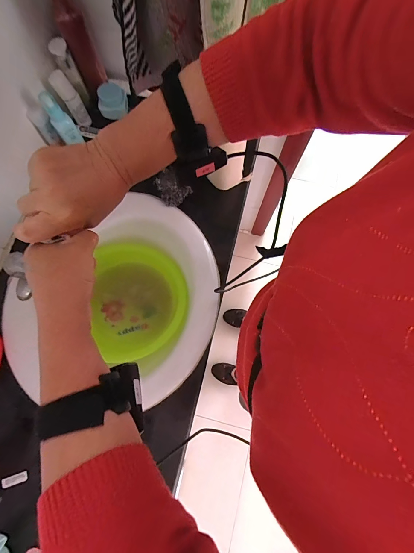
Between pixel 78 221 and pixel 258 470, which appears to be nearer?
pixel 258 470

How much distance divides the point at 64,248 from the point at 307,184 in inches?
61.20

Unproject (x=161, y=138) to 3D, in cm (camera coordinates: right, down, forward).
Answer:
(-4.7, -14.1, 27.9)

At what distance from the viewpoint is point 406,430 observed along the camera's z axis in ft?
0.438

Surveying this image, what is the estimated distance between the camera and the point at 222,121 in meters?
0.270

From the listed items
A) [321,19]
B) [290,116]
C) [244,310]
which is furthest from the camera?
[244,310]

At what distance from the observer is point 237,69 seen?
0.245 meters

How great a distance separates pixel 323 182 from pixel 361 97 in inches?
57.25

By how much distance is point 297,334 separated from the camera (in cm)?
23.4

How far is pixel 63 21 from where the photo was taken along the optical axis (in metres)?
0.558

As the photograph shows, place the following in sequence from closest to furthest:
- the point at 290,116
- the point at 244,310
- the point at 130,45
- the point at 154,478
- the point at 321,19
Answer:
the point at 154,478 → the point at 321,19 → the point at 290,116 → the point at 130,45 → the point at 244,310

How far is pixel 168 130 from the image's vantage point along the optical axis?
0.274m

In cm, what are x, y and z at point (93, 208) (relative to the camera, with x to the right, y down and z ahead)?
(-12.2, -7.3, 29.4)

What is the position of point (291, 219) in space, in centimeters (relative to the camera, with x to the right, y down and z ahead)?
(48.8, -32.8, 157.7)

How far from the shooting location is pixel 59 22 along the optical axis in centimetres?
55.7

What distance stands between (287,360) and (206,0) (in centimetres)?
51.1

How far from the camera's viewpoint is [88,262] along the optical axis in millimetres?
282

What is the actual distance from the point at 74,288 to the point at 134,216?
0.412 meters

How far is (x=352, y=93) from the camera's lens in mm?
228

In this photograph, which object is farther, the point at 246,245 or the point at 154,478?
the point at 246,245

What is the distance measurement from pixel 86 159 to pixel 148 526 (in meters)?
0.307

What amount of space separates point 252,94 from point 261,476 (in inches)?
13.03
